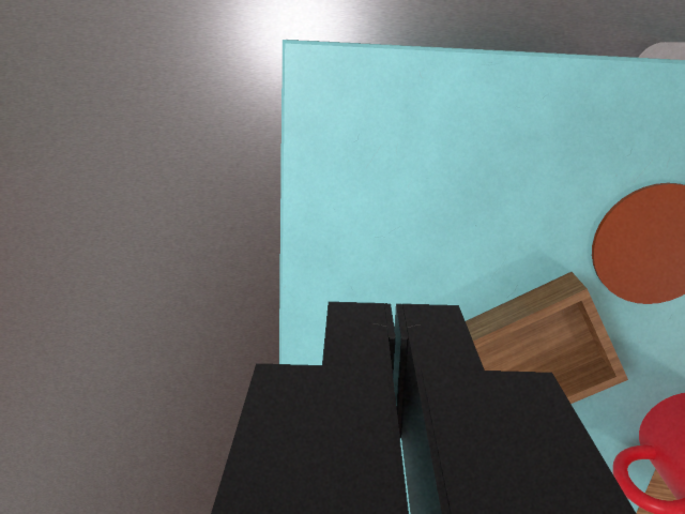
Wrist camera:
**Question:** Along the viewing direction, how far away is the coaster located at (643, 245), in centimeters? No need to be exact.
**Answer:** It's roughly 39 cm from the lens.

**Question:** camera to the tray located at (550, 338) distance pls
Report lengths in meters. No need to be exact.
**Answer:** 0.42 m.

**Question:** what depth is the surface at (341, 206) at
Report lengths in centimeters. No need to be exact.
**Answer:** 39 cm from the camera.

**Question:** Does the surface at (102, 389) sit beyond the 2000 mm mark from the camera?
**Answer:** Nope

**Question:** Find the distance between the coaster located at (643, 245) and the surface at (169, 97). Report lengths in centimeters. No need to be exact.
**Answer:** Just about 84 cm.

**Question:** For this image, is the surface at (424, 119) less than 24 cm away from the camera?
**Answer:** Nope

